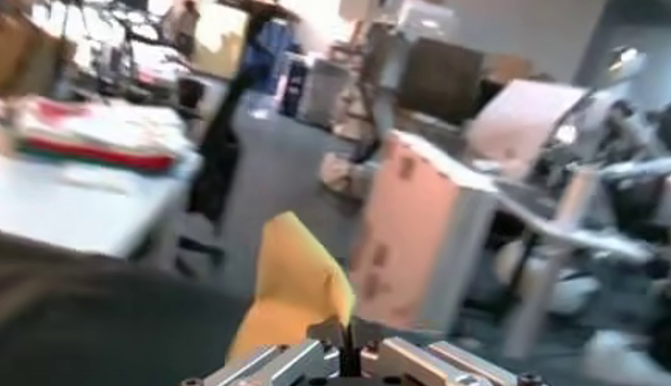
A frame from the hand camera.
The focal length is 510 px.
- Need to know the nearer one: point 518,124 or point 330,76. Reply in plain English.
- Point 518,124 and point 330,76 differ in depth, and the closer of them is point 518,124.
- What's the straight distance from point 247,241 over to point 330,76? Reply in plain English.
- The real-world distance between point 247,241 and point 330,76 is approximately 4.18 metres.
- Range to point 19,292? Reply in plain English.
- The distance between the lens and point 19,292 is 0.52 metres.
- Compare the depth of point 110,174 and point 248,169; which is closer to the camera? Reply in plain English.
- Of point 248,169 and point 110,174, the one nearer the lens is point 110,174.
- how far point 110,174 from point 19,292
Reply in plain English.
- Measured point to point, point 110,174 and point 19,292 are 0.40 metres apart.
